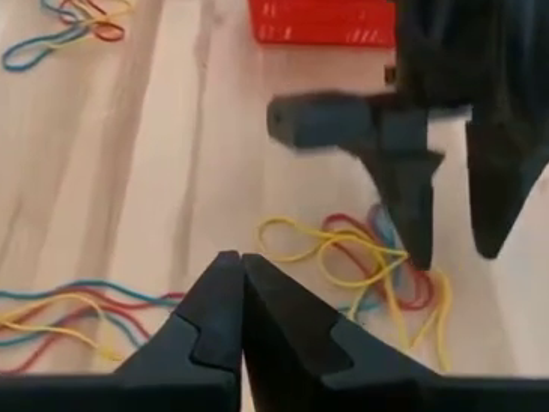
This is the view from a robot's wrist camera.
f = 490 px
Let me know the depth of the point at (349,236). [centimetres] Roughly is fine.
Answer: roughly 32cm
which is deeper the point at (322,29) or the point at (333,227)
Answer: the point at (322,29)
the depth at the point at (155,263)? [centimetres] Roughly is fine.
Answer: roughly 30cm
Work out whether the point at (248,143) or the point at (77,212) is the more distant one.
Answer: the point at (248,143)
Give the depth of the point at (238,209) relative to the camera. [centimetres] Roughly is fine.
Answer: roughly 33cm
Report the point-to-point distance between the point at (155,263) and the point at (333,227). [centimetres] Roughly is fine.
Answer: roughly 12cm
